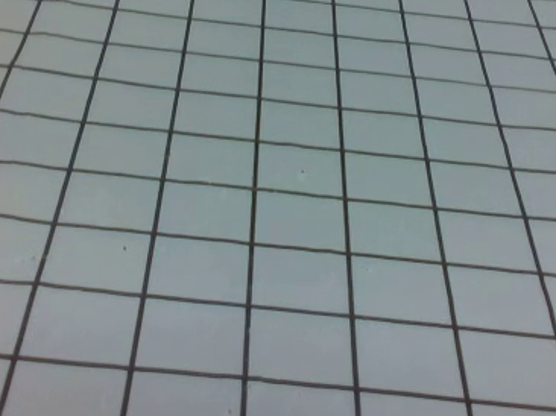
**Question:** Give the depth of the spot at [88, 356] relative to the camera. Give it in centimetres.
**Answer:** 40.1cm.

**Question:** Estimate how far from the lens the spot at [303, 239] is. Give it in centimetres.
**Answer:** 47.1cm.

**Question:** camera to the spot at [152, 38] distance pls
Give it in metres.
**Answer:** 0.581m.

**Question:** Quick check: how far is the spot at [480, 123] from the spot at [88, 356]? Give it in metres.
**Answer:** 0.289m.

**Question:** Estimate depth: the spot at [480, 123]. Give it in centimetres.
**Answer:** 56.6cm.

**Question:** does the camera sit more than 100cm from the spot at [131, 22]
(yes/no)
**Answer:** No.

